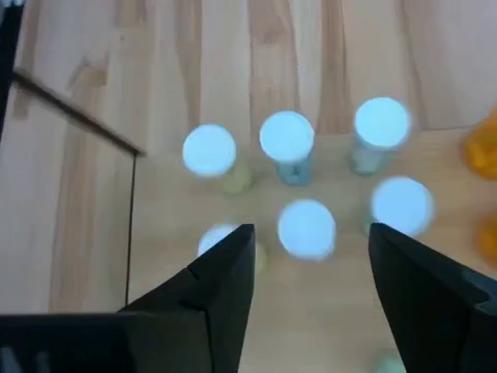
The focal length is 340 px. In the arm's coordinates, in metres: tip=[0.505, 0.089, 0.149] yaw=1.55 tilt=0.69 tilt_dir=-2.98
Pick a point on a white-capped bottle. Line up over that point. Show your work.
White-capped bottle: pixel (305, 228)
Spot straight below the gripper: (325, 256)
Gap right in the image ~ -0.008 m
Gap up in the image ~ 0.013 m
Image right, in the arm's axes = (cos(yaw), sin(yaw)) = (cos(1.55), sin(1.55)) = (0.021, 1.000)
Image up, in the arm's axes = (-sin(yaw), cos(yaw)) = (-1.000, 0.021)
Move = gap right * image right + gap up * image up = -0.008 * (0.021, 1.000) + 0.013 * (-1.000, 0.021) = (-0.013, -0.008) m
Target = tip + move = (0.505, 0.089) + (-0.013, -0.008) = (0.492, 0.081) m
Distance to move = sqrt((-0.013)**2 + (-0.008)**2) = 0.015 m
Lined up before moving (within 0.02 m)? 0.015 < 0.02, so yes
